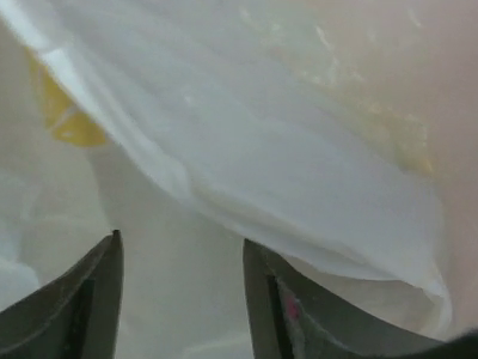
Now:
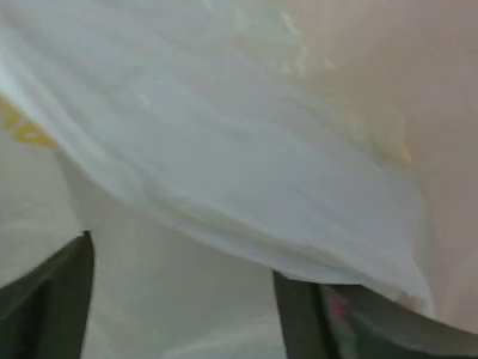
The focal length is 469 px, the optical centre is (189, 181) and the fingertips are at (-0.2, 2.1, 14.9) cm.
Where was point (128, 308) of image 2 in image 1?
[151, 304]
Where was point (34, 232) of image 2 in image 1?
[68, 226]
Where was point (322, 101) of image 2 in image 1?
[349, 111]
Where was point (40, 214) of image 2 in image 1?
[74, 209]
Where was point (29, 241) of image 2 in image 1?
[64, 233]
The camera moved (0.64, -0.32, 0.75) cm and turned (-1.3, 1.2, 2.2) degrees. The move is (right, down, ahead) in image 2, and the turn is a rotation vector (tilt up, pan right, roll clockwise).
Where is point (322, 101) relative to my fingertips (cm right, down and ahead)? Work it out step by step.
Match in image 1: (349, 111)
Lens distortion: small
With the camera's turn undone = (349, 111) rotated by (1.3, -1.2, -2.2) degrees = (336, 95)
Parallax in x = 336 - 322 = 14 px
Pixels from centre = 336 - 189 = 147 px
Depth = (focal length * move right - pixels from centre * move ahead) / parallax = (469 * 0.64 - 147 * 0.75) / 14 = (300.16 - 110.25) / 14 = 189.91 / 14 = 13.6 cm
Right of the camera = (x - centre x) * depth / focal length = (322 - 189) * 13.6 / 469 = 3.9 cm
Down from the camera = (y - centre y) * depth / focal length = (101 - 181) * 13.6 / 469 = -2.3 cm
From the fingertips = (right, down, depth) - fingertips = (3.9, -2.3, 13.6) - (-0.2, 2.1, 14.9) = (4.1, -4.4, -1.3) cm
Is that point where the fingertips would close? no
